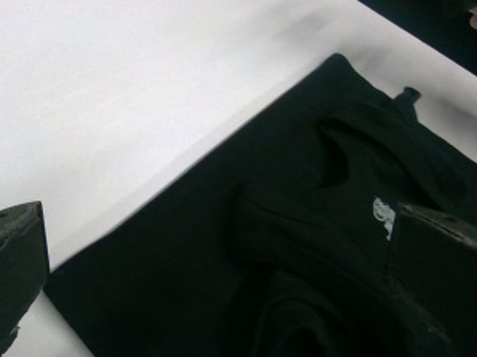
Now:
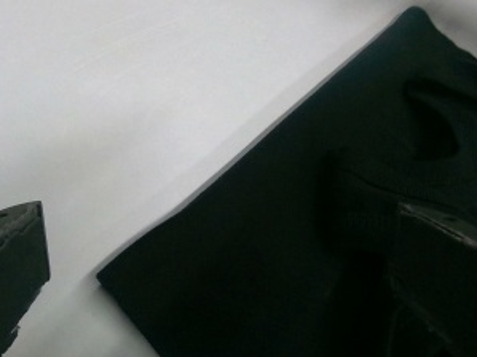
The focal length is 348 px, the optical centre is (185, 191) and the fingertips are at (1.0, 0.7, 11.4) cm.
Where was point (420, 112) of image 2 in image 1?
[329, 145]
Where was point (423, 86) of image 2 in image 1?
[331, 125]
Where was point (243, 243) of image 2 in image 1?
[162, 257]
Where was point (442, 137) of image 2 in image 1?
[343, 167]
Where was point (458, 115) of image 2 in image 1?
[355, 150]
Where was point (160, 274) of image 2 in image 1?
[94, 286]
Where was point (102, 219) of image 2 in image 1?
[52, 238]
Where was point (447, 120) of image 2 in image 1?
[345, 153]
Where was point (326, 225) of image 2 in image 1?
[229, 242]
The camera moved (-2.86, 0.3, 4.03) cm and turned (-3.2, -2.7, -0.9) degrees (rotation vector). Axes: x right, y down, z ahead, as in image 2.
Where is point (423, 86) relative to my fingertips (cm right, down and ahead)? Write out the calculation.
In image 1: (331, 125)
Lens distortion: small
Corrected for the turn = (331, 125) rotated by (3.2, 2.7, 0.9) degrees = (354, 105)
Shift in x = 354 - 423 = -69 px
Pixels from centre = 354 - 185 = 169 px
Depth = (focal length * move right - pixels from centre * move ahead) / shift = (348 * (-2.86) - 169 * 4.03) / (-69) = (-995.28 - 681.07) / (-69) = -1676.35 / (-69) = 24.3 cm
Right of the camera ≈ 16.9 cm
Down from the camera ≈ -7.4 cm
Offset = (right, down, depth) - fingertips = (16.9, -7.4, 24.3) - (1.0, 0.7, 11.4) = (15.9, -8.1, 12.9) cm
Would closing now pinch that exact spot? no
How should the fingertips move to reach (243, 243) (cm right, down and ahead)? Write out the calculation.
In image 1: (162, 257)
Lens distortion: small
Corrected for the turn = (162, 257) rotated by (3.2, 2.7, 0.9) degrees = (178, 237)
Shift in x = 178 - 243 = -65 px
Pixels from centre = 178 - 185 = -7 px
Depth = (focal length * move right - pixels from centre * move ahead) / shift = (348 * (-2.86) - (-7) * 4.03) / (-65) = (-995.28 - (-28.21)) / (-65) = -967.07 / (-65) = 14.9 cm
Right of the camera = (x - centre x) * depth / focal length = (243 - 185) * 14.9 / 348 = 2.5 cm
Down from the camera = (y - centre y) * depth / focal length = (243 - 191) * 14.9 / 348 = 2.2 cm
Offset = (right, down, depth) - fingertips = (2.5, 2.2, 14.9) - (1.0, 0.7, 11.4) = (1.5, 1.5, 3.5) cm
Would closing now pinch that exact spot? no
